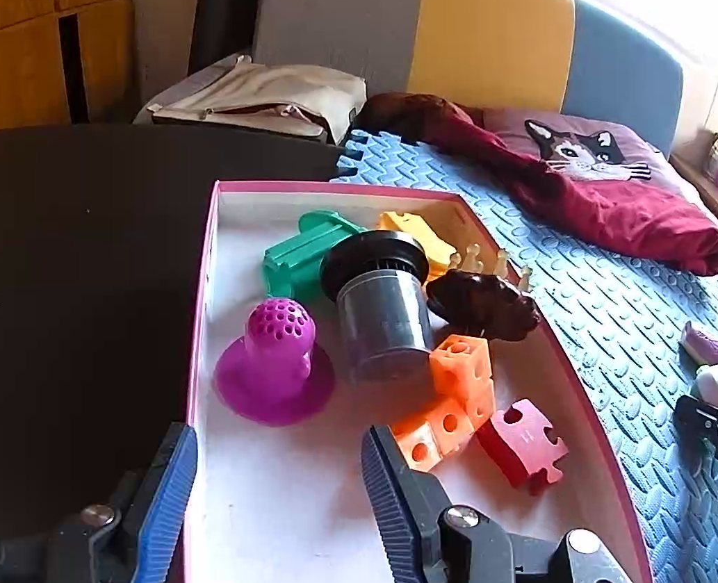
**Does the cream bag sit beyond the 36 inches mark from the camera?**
No.

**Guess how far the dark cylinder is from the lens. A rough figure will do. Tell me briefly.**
Around 8 inches.

